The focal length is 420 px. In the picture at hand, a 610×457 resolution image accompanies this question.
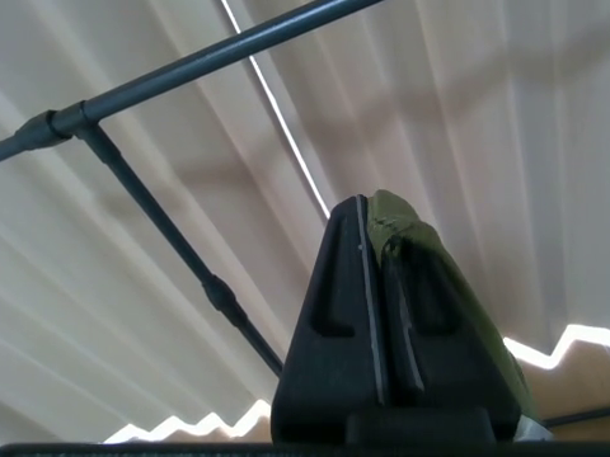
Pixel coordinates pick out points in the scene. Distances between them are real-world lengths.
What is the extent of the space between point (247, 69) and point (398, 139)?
284 mm

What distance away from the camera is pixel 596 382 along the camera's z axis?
1.01 metres

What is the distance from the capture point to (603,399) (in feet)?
3.22

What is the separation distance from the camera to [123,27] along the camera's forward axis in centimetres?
67.0

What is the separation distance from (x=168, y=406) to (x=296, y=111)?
110.7 centimetres

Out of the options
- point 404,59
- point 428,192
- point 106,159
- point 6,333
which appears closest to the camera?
point 106,159

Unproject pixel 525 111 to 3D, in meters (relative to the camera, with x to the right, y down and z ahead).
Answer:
(0.385, -0.206, 0.690)

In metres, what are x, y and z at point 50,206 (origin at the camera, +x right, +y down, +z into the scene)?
(-0.532, -0.047, 0.903)

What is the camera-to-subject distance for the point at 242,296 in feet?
3.33

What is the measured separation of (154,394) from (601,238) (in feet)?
4.31

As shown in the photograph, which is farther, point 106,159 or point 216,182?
point 216,182

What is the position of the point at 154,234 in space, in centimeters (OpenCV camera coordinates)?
(-31.8, 1.1, 90.4)

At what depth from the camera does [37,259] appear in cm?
99.2

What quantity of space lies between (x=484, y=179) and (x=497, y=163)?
0.04m

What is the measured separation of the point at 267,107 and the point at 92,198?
42.4 centimetres

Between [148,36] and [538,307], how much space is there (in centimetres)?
102.6

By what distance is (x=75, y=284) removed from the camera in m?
1.03

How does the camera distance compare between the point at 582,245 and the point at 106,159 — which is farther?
the point at 582,245

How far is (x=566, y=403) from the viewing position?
3.326ft

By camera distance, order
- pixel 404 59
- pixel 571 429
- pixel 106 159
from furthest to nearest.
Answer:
pixel 571 429, pixel 404 59, pixel 106 159

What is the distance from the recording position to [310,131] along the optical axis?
2.422ft

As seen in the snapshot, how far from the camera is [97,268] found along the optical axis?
100.3cm

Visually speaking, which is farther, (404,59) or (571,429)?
(571,429)
